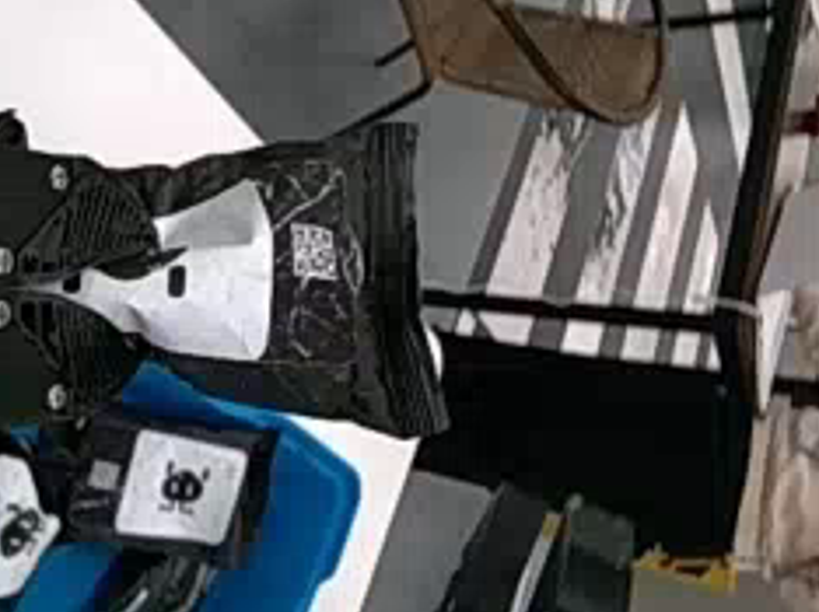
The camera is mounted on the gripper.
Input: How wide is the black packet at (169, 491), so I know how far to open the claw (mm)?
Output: Looks like 69 mm.
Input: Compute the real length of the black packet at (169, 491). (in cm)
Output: 11.3 cm end to end.
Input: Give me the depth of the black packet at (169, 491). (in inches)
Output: 16.8 in or so.
